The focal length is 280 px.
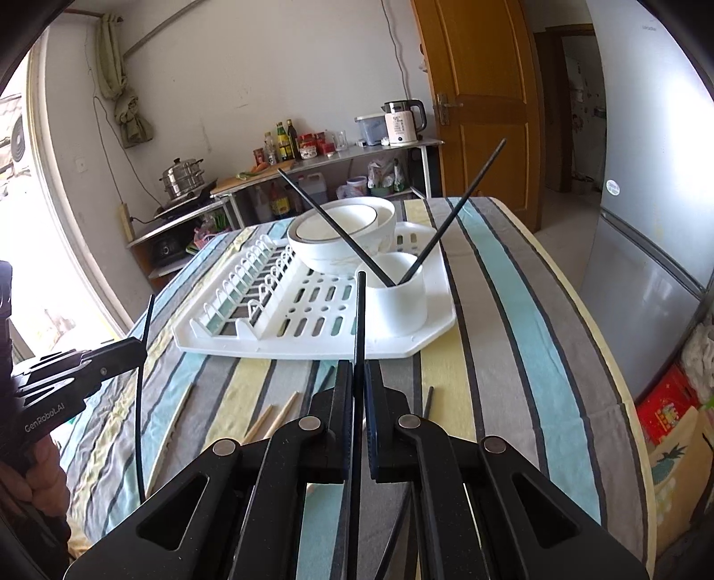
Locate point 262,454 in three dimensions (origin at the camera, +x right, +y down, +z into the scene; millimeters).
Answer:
(-27, 45, 68)

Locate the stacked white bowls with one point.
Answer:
[340,245]

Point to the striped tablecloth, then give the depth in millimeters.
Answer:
[504, 321], 264 millimeters

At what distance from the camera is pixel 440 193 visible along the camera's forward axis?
1.54 metres

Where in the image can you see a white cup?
(402,303)

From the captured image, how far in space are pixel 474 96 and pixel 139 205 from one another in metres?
2.20

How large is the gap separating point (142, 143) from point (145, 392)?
1.98 meters

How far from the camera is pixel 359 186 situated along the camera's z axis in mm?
1596

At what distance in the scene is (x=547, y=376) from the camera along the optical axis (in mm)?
200

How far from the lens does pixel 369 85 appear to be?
134.5 cm

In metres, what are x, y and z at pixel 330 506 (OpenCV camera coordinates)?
(-0.018, 0.150, 0.159)

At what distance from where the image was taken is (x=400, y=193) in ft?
5.36

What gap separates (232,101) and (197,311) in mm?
1648

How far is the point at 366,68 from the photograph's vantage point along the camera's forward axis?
4.160ft

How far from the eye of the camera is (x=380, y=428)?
7.7 cm

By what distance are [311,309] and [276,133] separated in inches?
63.45

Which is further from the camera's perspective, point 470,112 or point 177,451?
point 470,112

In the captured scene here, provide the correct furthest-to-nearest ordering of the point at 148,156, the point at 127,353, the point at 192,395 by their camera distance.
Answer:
the point at 148,156
the point at 192,395
the point at 127,353

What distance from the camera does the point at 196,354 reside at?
0.32 m
